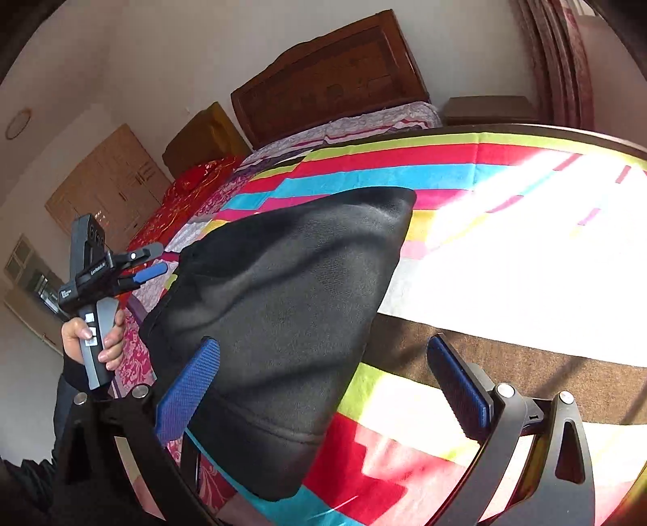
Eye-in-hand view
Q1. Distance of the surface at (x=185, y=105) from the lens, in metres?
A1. Approximately 2.055 m.

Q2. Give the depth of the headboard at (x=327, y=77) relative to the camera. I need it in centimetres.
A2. Roughly 128.6 cm.

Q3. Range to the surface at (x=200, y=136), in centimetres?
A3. 224.6 cm.

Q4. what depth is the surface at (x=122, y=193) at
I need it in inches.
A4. Maybe 114.7 in.

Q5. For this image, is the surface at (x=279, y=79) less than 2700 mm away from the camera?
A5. yes

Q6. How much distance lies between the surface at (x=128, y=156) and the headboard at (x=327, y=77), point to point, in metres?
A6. Around 3.556 m.

